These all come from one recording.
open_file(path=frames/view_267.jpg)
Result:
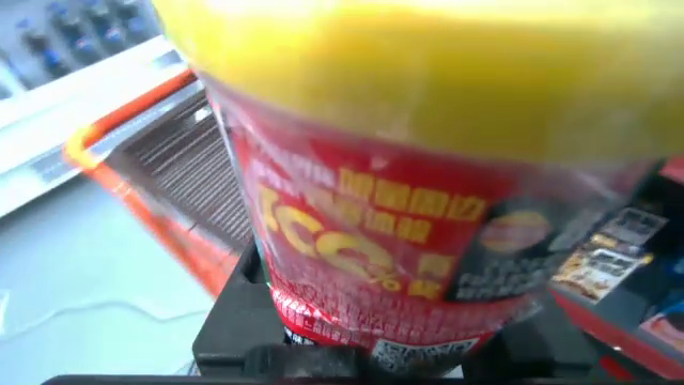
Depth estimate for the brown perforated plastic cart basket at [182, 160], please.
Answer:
About 62.0 centimeters from the camera.
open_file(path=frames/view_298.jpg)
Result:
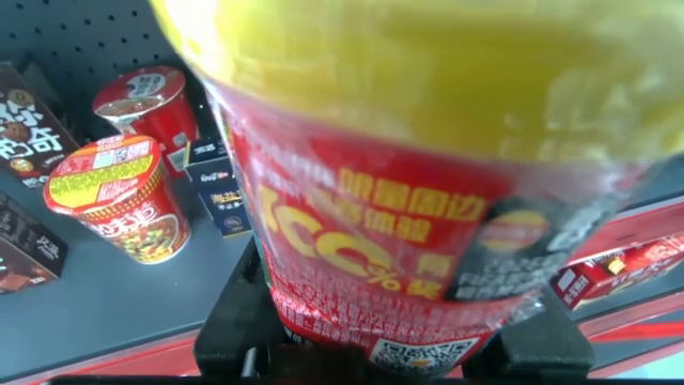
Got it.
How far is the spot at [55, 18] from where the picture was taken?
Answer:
Maybe 34.9 centimeters.
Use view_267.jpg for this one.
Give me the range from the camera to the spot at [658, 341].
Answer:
Its depth is about 70.7 centimeters.
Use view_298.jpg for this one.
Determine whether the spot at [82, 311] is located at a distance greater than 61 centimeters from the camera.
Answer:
nope
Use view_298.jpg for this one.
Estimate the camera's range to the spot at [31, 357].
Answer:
About 29.6 centimeters from the camera.
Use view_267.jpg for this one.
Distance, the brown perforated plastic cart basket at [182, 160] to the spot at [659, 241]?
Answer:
That's roughly 94.7 centimeters.
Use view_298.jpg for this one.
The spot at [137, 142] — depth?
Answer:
I'd estimate 31.0 centimeters.
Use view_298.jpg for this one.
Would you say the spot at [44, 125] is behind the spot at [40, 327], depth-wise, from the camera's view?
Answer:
yep
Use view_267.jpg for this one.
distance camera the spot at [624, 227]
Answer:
72.0 centimeters, roughly.
